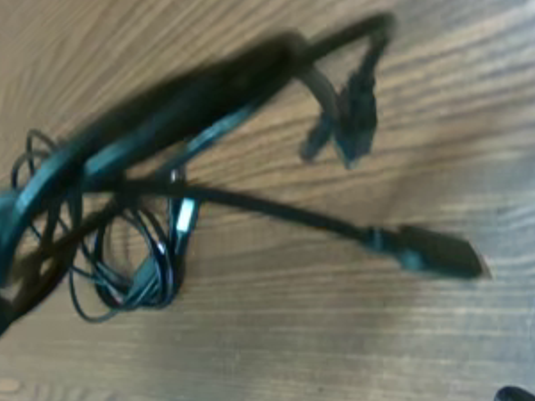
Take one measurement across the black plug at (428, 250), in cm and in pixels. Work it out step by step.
Physical size ≈ 5.1 cm
Endpoints: (368, 241), (482, 259)
Apparent size = √((482 - 368)² + (259 - 241)²) = 115 px
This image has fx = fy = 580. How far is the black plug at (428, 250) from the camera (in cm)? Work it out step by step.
Depth = focal length · physical size / apparent size = 580 · 5.1 / 115 = 25.7 cm
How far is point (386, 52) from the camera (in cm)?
25.5
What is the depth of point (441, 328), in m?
0.246
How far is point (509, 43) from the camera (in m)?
0.217
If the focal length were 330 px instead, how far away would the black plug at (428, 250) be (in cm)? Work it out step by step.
Depth = focal length · physical size / apparent size = 330 · 5.1 / 115 = 14.6 cm
